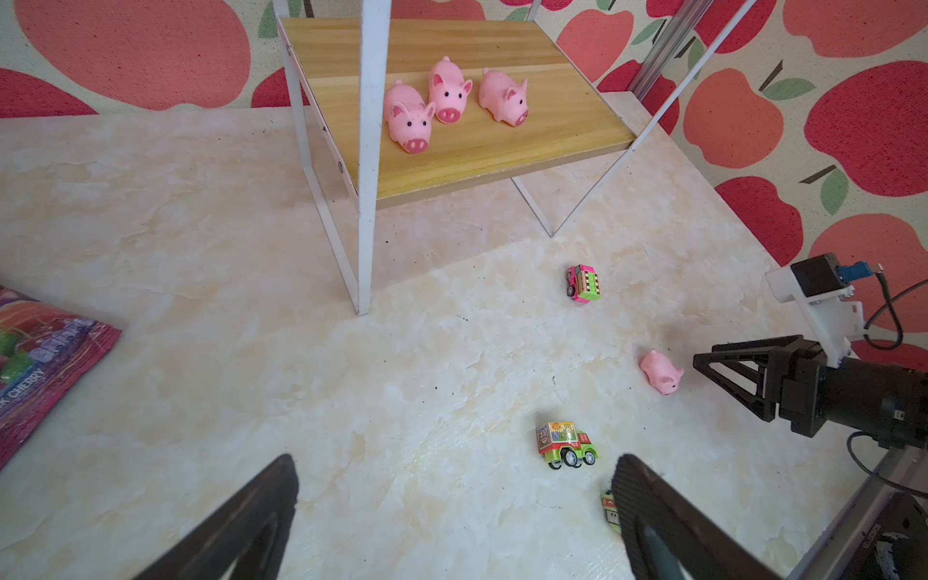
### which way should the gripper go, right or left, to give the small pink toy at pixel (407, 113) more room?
right

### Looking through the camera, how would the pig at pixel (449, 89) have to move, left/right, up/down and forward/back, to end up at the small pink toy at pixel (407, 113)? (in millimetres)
left: 28, down: 30 and back: 26

